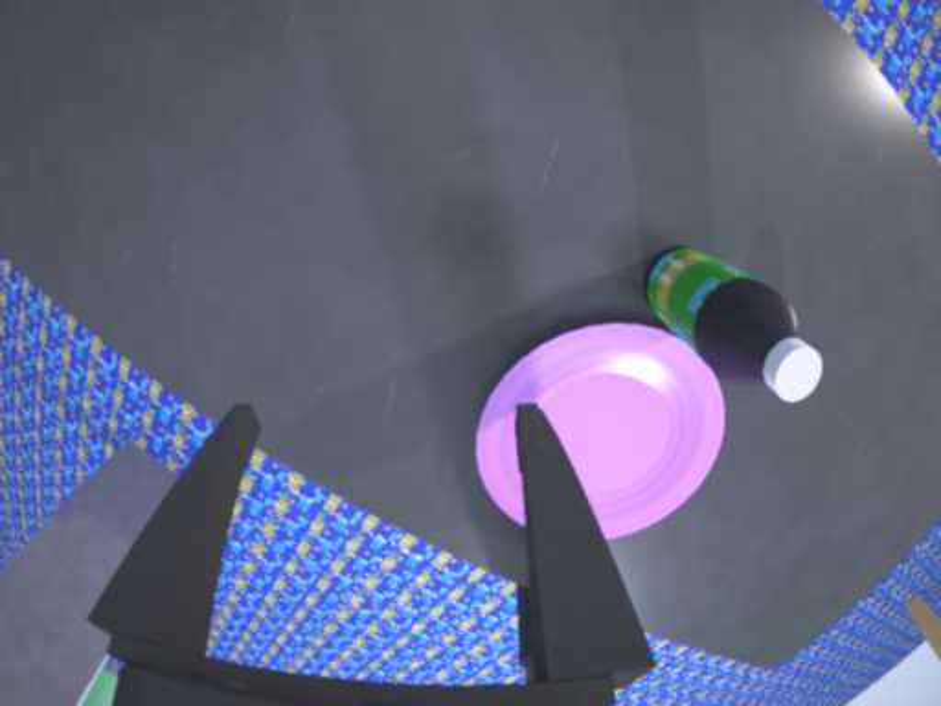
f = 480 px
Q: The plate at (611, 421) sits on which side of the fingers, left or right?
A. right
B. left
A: A
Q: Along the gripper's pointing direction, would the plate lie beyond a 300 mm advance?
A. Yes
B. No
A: B
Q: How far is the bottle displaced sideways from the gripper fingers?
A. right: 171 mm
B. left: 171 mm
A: A
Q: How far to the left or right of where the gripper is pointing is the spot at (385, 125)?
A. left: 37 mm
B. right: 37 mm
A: A
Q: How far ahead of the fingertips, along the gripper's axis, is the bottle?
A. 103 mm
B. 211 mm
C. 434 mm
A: A
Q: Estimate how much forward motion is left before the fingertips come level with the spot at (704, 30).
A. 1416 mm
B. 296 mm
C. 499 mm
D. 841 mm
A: B
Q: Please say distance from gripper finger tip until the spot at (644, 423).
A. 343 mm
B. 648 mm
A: A
